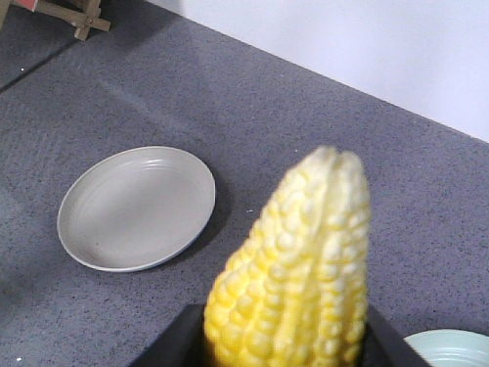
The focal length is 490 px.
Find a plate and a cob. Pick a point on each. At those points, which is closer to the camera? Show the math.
Plate: pixel (132, 212), depth ≈ 65.1 cm
Cob: pixel (285, 313), depth ≈ 9.8 cm
Depths: 9.8 < 65.1
Closer: cob
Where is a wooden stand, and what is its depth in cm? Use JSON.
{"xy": [87, 19], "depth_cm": 92.9}
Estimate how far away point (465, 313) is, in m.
0.514
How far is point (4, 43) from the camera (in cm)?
95.9
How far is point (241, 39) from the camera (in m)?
0.856
